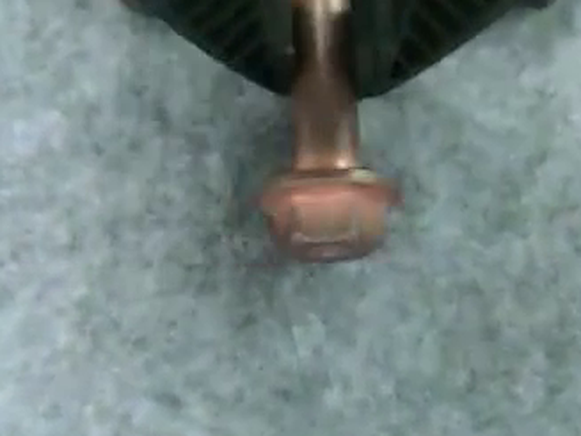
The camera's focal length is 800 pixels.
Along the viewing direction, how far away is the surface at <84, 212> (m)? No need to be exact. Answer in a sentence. From the lens, the surface at <84, 212> is about 0.12 metres away.
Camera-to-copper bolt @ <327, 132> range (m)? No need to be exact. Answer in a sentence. The camera sees the copper bolt @ <327, 132> at a depth of 0.11 metres.
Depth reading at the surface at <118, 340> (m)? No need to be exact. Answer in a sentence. In this image, the depth of the surface at <118, 340> is roughly 0.12 metres.
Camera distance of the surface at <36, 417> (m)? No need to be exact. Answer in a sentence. The camera's distance to the surface at <36, 417> comes out to 0.11 metres.
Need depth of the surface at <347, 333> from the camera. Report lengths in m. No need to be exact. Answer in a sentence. The camera is separated from the surface at <347, 333> by 0.12 metres.
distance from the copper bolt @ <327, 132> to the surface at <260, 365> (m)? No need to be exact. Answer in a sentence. As the crow flies, the copper bolt @ <327, 132> to the surface at <260, 365> is 0.04 metres.
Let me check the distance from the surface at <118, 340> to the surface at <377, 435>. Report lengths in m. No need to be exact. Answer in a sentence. The distance of the surface at <118, 340> from the surface at <377, 435> is about 0.04 metres.
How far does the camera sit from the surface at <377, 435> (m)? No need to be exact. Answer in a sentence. By my estimate, the surface at <377, 435> is 0.12 metres from the camera.
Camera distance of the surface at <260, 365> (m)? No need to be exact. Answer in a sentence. From the viewpoint of this photo, the surface at <260, 365> is 0.12 metres away.
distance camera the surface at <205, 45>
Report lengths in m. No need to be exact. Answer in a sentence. The surface at <205, 45> lies at roughly 0.11 metres from the camera.
